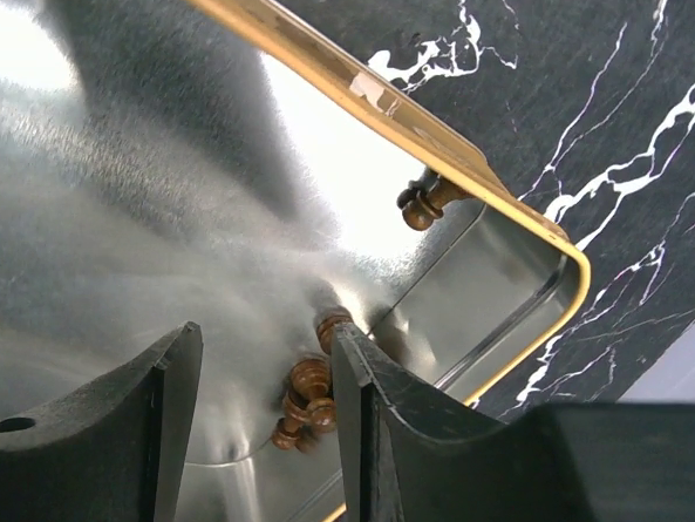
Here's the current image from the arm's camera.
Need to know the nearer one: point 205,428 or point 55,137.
Point 55,137, it seems.

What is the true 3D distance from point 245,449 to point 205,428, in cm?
2.8 centimetres or so.

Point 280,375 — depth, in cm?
Depth: 21.0 centimetres.

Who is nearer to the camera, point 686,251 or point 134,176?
Point 134,176 is in front.

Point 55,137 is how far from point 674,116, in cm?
Somewhere around 20.5 centimetres.

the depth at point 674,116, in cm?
It's roughly 19.5 centimetres from the lens.

